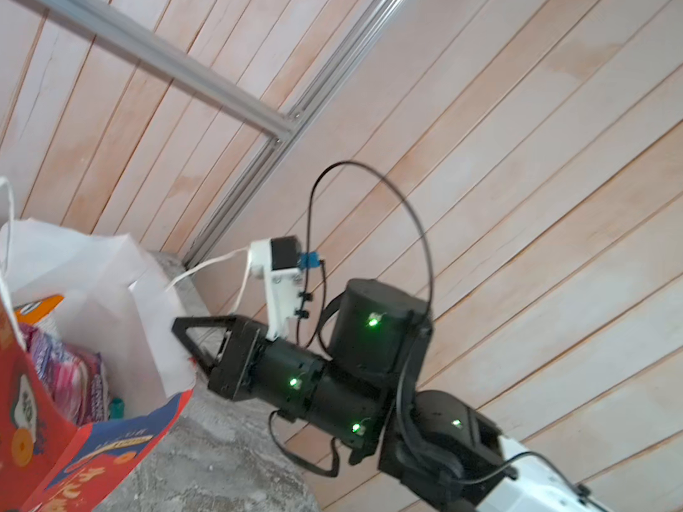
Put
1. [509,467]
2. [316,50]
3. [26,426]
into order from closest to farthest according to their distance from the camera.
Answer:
[26,426] → [509,467] → [316,50]

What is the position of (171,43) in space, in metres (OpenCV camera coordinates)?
(-0.256, -0.298, 0.607)

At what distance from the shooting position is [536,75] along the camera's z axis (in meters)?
0.754

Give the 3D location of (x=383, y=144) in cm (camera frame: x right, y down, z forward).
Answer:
(6.4, -18.9, 83.6)

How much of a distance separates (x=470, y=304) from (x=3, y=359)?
675 mm

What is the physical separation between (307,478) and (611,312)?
562 mm

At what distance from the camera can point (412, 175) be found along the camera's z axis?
814 millimetres

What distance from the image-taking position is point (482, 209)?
76.7 centimetres

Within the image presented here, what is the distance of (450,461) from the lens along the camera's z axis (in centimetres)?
31.9

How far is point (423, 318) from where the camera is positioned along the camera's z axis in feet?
1.067

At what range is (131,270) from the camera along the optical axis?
1.378ft

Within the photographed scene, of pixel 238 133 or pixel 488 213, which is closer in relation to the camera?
pixel 488 213

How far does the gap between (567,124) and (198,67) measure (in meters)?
0.551

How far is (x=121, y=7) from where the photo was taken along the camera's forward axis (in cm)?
52.4

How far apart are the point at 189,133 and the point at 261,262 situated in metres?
0.470

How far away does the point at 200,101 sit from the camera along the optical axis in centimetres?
71.9

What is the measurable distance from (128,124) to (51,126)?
0.122 metres

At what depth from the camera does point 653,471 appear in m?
0.660

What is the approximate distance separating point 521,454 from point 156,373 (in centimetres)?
31.5

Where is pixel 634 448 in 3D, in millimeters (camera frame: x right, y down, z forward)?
(379, 246, 669)

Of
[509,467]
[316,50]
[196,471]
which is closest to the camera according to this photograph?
[509,467]

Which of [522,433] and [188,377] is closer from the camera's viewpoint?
[188,377]

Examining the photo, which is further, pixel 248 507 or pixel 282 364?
pixel 248 507
